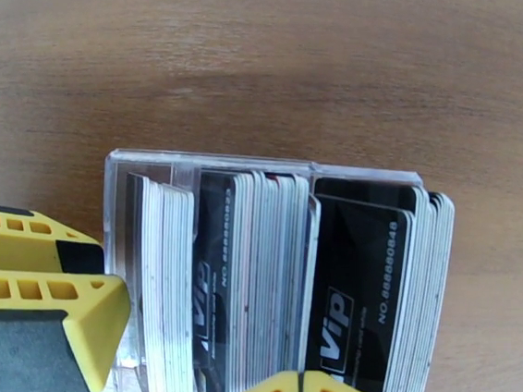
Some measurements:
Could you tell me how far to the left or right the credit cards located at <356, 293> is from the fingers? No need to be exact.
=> Something like 1 cm right.
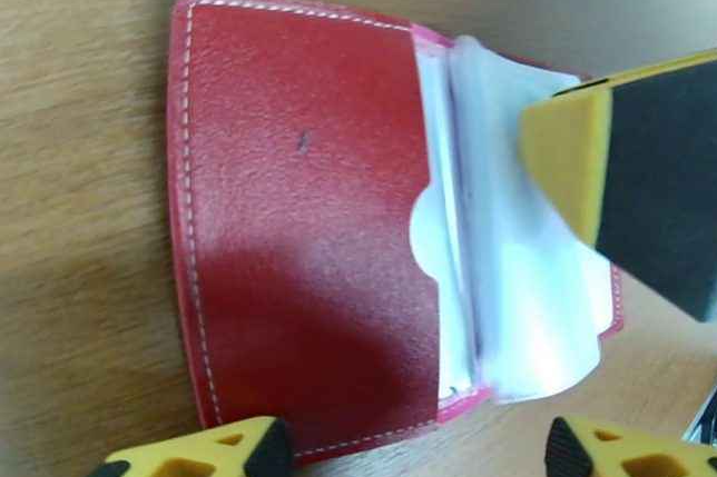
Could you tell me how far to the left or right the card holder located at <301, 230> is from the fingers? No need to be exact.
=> Something like 3 cm left.
